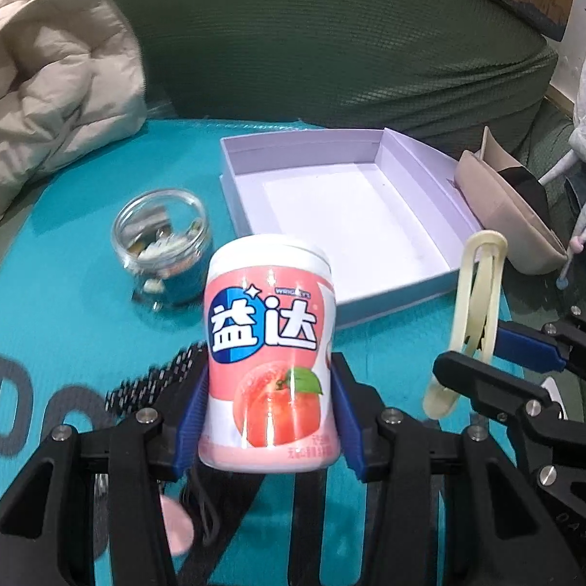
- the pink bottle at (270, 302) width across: 4.1 centimetres
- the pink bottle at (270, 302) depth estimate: 9.6 centimetres
